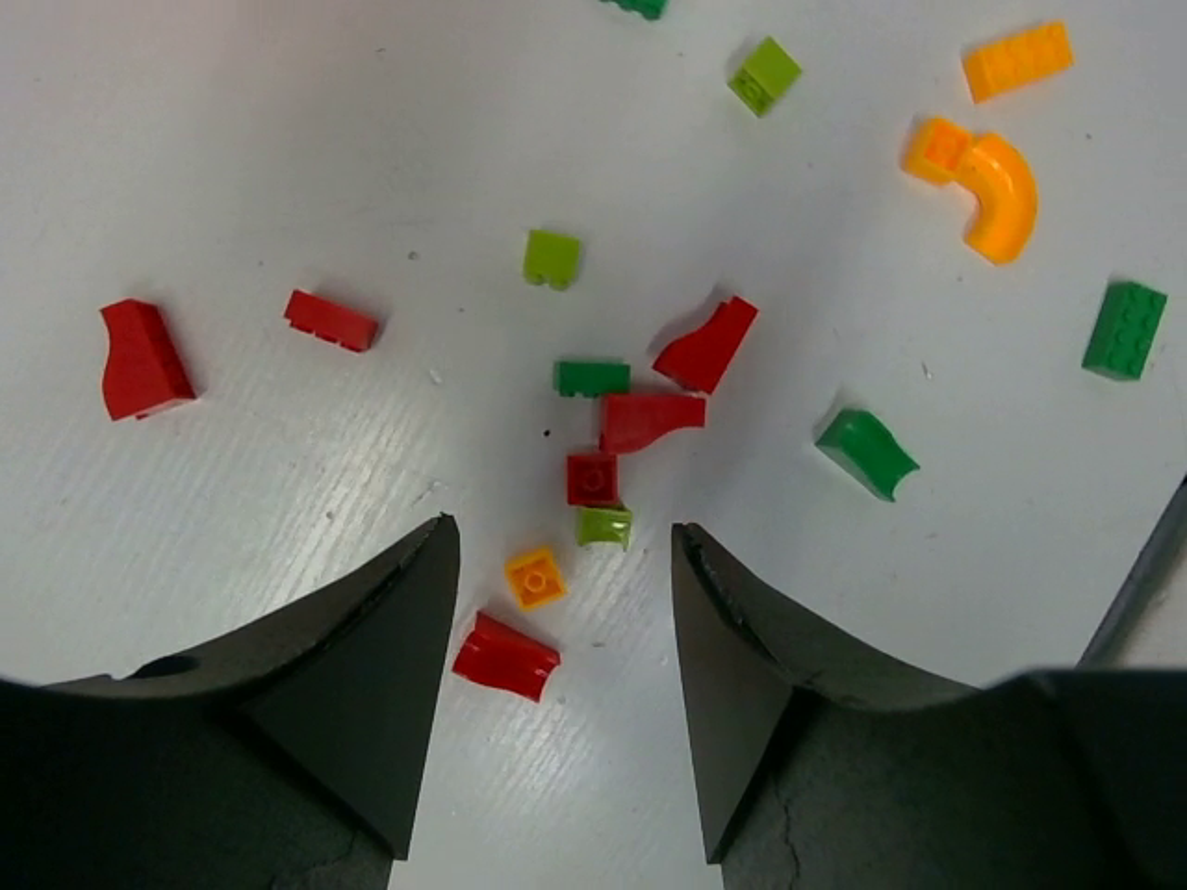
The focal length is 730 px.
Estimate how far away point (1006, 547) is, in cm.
26.2
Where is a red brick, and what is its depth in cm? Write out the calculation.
Pixel: (505, 657)
Edges: (465, 640), (545, 682)
Size in pixels = sqrt((545 - 465)^2 + (682 - 640)^2) = 90 px
Actual size: about 3.0 cm
Distance from the camera = focal length * actual size / size in pixels = 730 * 3.0 / 90 = 24.3 cm
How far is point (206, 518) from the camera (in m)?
0.23
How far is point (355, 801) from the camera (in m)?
0.09
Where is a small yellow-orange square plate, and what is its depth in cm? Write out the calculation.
Pixel: (535, 577)
Edges: (523, 555), (548, 603)
Size in pixels = sqrt((548 - 523)^2 + (603 - 555)^2) = 54 px
Actual size: about 1.8 cm
Distance from the camera = focal length * actual size / size in pixels = 730 * 1.8 / 54 = 24.3 cm
